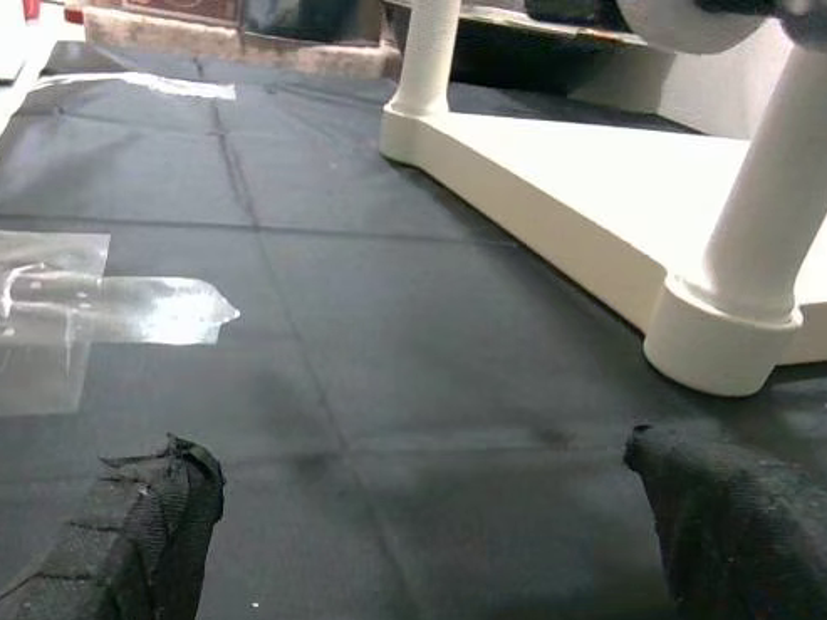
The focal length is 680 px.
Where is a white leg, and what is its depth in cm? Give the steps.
Location: (418, 99)
Opposite edges: (401, 73), (447, 85)
Span in pixels = sqrt((447 - 401)^2 + (85 - 73)^2) = 48 px
Actual span: about 3.7 cm
Depth = focal length * actual span / span in pixels = 680 * 3.7 / 48 = 52.4 cm
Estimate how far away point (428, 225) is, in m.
0.429
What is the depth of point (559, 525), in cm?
20.8
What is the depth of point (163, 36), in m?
1.090
